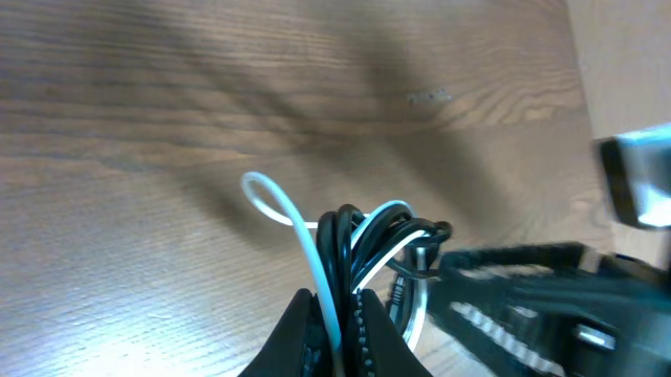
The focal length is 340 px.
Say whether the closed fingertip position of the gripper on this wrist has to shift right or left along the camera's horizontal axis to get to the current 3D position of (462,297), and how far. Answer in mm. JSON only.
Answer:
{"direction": "right", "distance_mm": 52}

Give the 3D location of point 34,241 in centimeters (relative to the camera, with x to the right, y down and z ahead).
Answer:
(-18.3, 3.2, 20.3)

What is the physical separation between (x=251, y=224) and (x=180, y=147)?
8.1 cm

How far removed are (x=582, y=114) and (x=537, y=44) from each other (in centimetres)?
19.9

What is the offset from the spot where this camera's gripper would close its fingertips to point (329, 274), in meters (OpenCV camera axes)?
(-0.001, -0.009, 0.001)

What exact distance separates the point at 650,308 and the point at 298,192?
0.245m

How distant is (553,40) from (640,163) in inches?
25.37

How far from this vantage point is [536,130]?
1.883 feet

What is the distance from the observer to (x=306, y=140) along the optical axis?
318 mm

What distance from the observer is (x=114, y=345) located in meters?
0.221

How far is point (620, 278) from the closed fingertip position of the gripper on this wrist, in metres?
0.120

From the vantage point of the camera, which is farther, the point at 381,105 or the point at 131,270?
the point at 381,105

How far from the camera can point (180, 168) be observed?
0.254 metres

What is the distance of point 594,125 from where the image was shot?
2.329 ft

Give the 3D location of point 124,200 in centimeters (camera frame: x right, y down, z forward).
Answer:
(-14.6, 0.8, 23.1)

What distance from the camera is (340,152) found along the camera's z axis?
338 mm

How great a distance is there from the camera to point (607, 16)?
25.94 inches

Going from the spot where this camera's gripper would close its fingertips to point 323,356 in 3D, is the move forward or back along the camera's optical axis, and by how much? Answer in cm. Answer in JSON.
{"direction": "back", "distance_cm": 2.0}

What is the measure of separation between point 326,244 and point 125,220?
0.621ft

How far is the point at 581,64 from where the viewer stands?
70.7 cm

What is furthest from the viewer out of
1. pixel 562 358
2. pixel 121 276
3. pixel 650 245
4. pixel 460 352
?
pixel 650 245

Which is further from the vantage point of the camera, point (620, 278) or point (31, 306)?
point (31, 306)

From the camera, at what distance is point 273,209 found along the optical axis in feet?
0.960

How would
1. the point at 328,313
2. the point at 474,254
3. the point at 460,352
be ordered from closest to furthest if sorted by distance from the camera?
the point at 328,313 < the point at 474,254 < the point at 460,352

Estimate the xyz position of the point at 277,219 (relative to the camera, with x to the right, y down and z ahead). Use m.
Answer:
(-0.052, 0.026, 0.294)

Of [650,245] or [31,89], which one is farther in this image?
[650,245]

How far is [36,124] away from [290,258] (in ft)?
0.651
